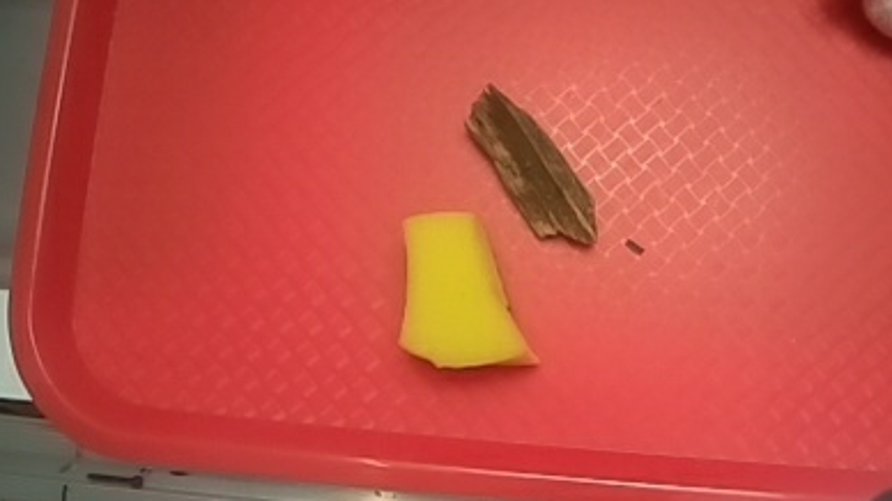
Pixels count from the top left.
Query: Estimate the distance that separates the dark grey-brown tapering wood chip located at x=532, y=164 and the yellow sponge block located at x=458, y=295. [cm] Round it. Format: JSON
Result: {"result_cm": 6}
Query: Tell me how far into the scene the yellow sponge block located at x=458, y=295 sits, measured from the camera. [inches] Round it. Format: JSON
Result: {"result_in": 10}
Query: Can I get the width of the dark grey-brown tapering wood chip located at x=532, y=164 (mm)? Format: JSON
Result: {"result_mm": 24}
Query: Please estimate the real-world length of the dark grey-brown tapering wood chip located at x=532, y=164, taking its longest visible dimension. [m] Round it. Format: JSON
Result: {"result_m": 0.07}
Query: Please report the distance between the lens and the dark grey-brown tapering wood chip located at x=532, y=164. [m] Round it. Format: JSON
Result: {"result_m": 0.27}
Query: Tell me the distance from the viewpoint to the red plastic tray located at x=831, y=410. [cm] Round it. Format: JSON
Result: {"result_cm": 28}
